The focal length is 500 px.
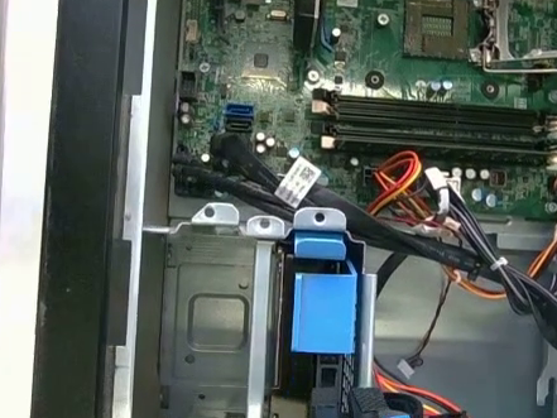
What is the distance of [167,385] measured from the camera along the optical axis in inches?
12.29

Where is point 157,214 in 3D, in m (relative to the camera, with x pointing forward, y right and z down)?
(0.279, -0.066, 0.003)

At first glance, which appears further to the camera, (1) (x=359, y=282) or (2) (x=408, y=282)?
(2) (x=408, y=282)

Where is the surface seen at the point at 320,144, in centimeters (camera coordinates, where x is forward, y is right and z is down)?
(30.7, 2.6, -3.9)

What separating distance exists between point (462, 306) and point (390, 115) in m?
0.134

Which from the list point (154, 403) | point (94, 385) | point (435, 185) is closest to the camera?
point (94, 385)

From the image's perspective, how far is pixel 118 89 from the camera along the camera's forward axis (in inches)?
5.97

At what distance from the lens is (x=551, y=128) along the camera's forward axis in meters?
0.296

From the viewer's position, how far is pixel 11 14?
1.079 feet

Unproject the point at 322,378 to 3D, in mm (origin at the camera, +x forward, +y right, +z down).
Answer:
(168, 15, 58)

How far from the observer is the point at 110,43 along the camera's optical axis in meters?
0.151

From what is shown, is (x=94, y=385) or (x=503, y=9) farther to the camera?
(x=503, y=9)

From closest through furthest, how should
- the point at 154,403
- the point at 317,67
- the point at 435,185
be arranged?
1. the point at 435,185
2. the point at 154,403
3. the point at 317,67

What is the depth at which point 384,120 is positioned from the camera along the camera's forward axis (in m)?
0.301

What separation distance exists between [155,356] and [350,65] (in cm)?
21.1

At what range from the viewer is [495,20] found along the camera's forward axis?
0.308 m

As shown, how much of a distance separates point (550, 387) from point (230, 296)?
0.194 metres

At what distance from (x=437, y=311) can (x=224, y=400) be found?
0.485 ft

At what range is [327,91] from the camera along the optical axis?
0.966ft

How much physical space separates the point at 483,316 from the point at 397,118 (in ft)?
0.468

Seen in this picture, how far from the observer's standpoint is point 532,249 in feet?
1.026

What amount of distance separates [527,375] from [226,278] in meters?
0.209

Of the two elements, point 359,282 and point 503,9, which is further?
point 503,9
